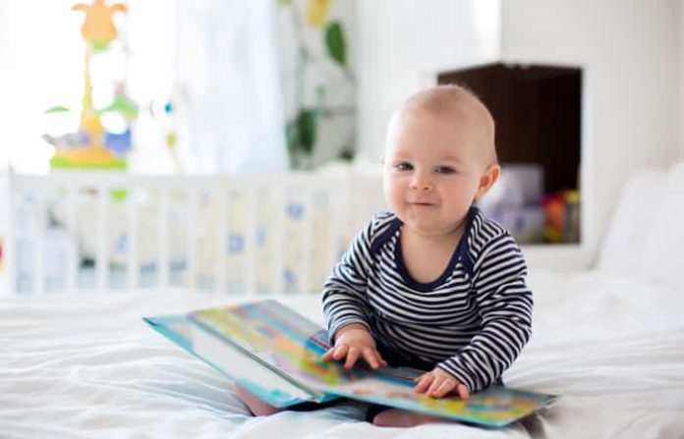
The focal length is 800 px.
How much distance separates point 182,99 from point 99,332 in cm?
148

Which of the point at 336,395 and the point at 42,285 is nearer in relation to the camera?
the point at 336,395

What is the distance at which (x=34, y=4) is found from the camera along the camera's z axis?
2494 mm

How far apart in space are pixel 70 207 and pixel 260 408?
4.12 ft

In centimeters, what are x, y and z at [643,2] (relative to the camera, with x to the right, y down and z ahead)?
(87, -63, 233)

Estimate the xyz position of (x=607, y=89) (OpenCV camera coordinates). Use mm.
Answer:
(759, -370, 2295)

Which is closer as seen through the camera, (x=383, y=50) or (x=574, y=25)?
(x=574, y=25)

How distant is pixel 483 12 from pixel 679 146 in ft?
2.38

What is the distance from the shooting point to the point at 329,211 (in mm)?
2207

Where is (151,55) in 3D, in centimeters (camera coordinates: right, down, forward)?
(-63, -54, 264)

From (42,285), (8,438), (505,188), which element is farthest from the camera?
(505,188)

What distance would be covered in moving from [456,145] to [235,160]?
169cm

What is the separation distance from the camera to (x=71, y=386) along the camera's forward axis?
92 centimetres

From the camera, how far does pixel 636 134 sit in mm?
2338

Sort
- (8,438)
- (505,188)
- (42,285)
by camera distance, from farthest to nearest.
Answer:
(505,188)
(42,285)
(8,438)

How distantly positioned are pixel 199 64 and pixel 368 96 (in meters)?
0.65

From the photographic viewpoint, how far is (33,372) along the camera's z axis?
97 centimetres

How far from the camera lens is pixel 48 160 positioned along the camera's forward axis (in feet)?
7.97

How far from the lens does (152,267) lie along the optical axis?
2334 millimetres

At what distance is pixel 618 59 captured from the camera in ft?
7.56

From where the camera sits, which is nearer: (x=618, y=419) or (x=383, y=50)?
(x=618, y=419)

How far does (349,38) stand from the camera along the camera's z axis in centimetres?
302

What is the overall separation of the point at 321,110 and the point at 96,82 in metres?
0.83
